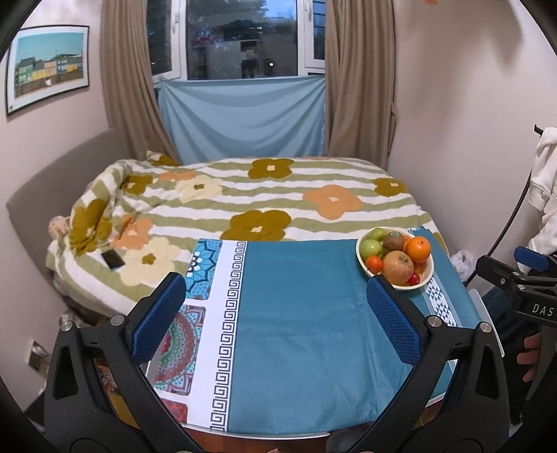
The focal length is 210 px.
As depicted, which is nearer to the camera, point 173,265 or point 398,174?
point 173,265

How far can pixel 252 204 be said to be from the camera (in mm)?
1003

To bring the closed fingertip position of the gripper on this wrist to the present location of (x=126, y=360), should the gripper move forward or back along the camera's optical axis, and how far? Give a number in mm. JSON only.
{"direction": "back", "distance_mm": 88}

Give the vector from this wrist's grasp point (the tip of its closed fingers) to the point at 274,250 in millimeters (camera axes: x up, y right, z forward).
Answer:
(-54, -6, 375)

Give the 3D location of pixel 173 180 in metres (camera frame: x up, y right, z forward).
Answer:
(0.189, -0.602, 1.141)

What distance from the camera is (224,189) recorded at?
1.123 m

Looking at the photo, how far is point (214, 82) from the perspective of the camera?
4.381ft

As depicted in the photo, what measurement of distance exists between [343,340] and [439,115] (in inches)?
48.11

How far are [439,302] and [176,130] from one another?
6.101ft

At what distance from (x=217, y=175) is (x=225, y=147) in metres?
0.499

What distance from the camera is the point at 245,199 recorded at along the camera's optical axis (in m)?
1.049

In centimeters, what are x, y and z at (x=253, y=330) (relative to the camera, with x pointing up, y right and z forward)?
(-20.7, -4.1, 33.5)

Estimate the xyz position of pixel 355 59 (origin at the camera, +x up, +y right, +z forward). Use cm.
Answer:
(105.2, 53.6, 111.9)

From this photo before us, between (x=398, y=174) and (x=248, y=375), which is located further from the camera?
(x=398, y=174)

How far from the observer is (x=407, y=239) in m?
0.440

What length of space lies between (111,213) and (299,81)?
1.494 meters

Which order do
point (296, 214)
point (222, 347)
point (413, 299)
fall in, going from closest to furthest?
point (222, 347) < point (413, 299) < point (296, 214)

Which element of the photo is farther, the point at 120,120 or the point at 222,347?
the point at 120,120

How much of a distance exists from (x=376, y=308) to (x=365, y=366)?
27.9cm

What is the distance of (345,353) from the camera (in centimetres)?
28.8

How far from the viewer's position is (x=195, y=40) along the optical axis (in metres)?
1.138

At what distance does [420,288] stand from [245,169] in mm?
1139

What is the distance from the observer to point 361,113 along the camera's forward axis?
1394mm

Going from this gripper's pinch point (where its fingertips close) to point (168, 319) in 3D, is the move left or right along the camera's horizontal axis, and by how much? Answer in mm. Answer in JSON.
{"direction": "left", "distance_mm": 51}

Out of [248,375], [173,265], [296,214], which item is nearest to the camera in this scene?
[248,375]

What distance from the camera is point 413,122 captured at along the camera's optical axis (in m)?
1.102

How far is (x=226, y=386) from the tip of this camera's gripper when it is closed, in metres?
0.272
